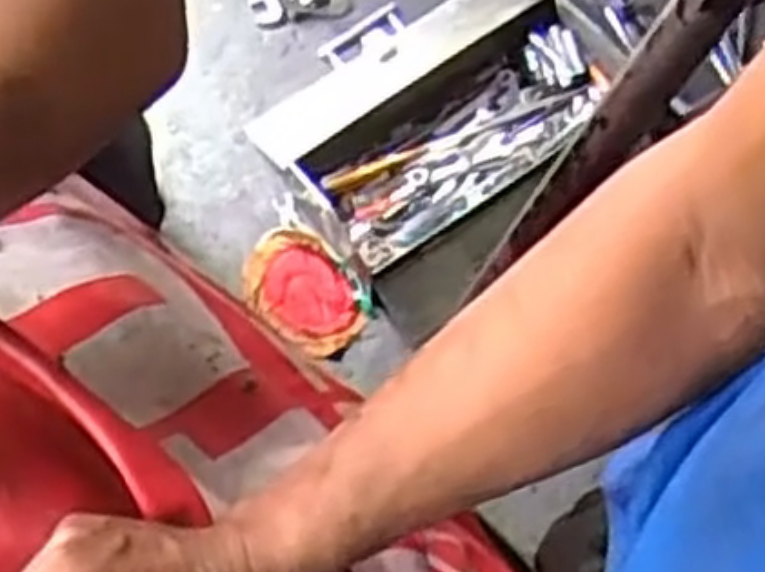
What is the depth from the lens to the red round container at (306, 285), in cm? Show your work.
Edges: (255, 246), (359, 338)
Real size across the line of sight: about 19.7 cm
Apparent size = sqrt((359 - 255)^2 + (338 - 246)^2) = 139 px
Focal length: about 1290 px
Depth = focal length * real size / apparent size = 1290 * 19.7 / 139 = 182.8 cm
